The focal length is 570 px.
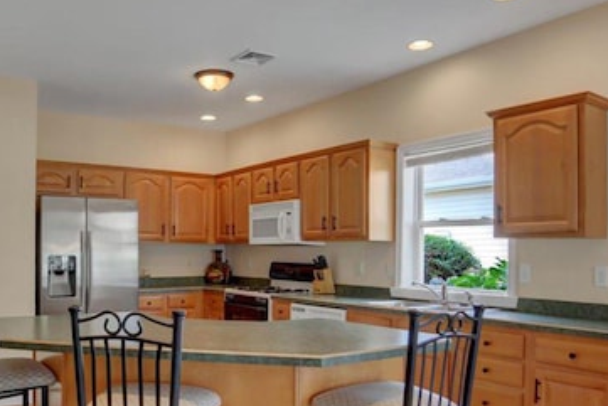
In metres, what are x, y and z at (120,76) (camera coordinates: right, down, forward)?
(-1.50, -1.02, 4.61)

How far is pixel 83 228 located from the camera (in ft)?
16.2

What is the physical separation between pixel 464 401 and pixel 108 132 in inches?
195

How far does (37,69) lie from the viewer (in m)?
4.40

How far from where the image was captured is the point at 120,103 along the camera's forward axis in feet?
17.7

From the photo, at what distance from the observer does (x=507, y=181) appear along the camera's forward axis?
360cm

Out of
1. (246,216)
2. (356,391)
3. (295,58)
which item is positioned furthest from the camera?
(246,216)

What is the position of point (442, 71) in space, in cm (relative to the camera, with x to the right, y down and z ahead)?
(99, -94, 444)

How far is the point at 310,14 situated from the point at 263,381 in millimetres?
2287

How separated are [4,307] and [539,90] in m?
4.22

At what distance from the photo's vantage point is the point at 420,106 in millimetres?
4583

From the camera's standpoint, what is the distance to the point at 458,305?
4008 mm

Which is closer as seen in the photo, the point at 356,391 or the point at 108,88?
the point at 356,391

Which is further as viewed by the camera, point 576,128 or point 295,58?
point 295,58

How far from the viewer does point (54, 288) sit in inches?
186

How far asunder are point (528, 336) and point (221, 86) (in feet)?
8.94

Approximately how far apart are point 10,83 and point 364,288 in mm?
3428

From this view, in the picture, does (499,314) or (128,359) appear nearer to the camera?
(128,359)

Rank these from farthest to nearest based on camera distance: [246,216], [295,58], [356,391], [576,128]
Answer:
[246,216], [295,58], [576,128], [356,391]

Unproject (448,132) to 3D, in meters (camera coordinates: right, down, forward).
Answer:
(1.03, -0.50, 4.35)

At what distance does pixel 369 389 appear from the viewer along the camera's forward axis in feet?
7.16

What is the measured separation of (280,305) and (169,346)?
10.1 feet

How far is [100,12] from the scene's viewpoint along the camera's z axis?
343cm
